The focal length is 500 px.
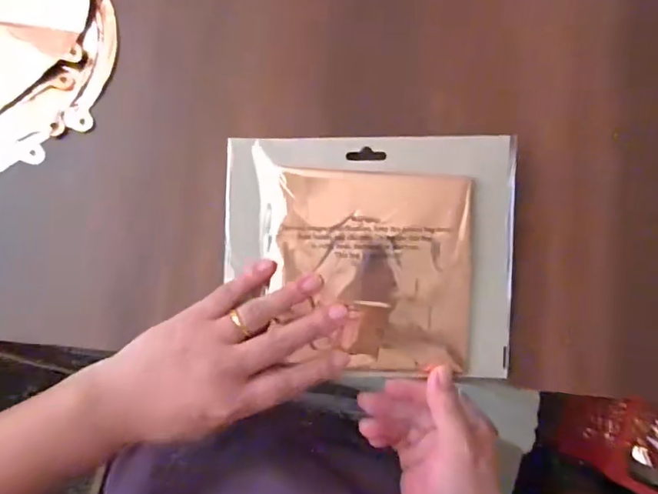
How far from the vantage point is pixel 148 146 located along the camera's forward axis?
352 millimetres

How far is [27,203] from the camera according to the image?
34.2cm

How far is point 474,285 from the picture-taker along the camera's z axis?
346 millimetres

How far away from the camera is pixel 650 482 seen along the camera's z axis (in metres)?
0.692

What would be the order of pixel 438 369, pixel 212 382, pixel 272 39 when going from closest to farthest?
pixel 212 382 < pixel 438 369 < pixel 272 39

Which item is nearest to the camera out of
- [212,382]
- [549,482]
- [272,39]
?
[212,382]

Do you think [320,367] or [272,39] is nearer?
[320,367]

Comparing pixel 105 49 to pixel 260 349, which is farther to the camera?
pixel 105 49

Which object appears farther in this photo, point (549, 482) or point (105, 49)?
point (549, 482)

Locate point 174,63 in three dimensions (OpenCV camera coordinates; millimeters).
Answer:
(-110, -131, 358)

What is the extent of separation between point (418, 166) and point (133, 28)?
225 millimetres

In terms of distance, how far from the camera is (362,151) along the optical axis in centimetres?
34.7

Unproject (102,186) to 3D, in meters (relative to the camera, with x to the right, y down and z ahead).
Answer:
(-0.157, -0.042, 0.350)

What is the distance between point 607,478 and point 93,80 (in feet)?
2.656

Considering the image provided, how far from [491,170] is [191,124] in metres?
0.210

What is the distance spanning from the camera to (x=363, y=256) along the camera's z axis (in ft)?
1.116

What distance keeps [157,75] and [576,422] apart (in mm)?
747

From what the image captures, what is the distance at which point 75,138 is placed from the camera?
1.145 ft

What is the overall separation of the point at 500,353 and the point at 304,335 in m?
0.136

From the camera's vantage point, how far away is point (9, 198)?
34.1cm

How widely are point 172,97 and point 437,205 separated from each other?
201 millimetres

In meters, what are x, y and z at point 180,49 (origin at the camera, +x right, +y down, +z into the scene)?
(-0.106, -0.141, 0.360)

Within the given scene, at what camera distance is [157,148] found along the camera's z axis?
13.88 inches
